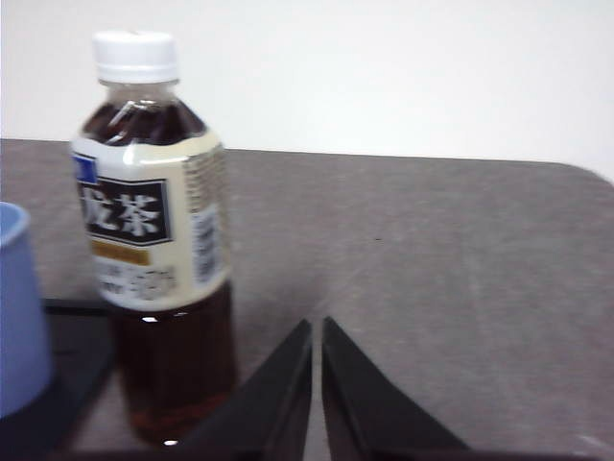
**Question:** Does the cup fall inside the right half of the frame?
**Answer:** No.

**Question:** Suppose someone rolled the dark tea bottle at <148, 160> directly at the cup. Would it head toward the right or left of the photo?
**Answer:** Left.

**Question:** With sorted(objs, key=lambda o: o.x), would the white cap at <130, 57> appear before or after a detection at the image's centre column?
**Answer:** Before.

**Question:** Cutting away the image from the bottom up, is the dark tea bottle at <148, 160> gone before the cup?
**Answer:** No.

**Question:** If your eyes travel down the frame, which of the white cap at <130, 57> or the dark tea bottle at <148, 160> is the final one they meet?
**Answer:** The dark tea bottle.

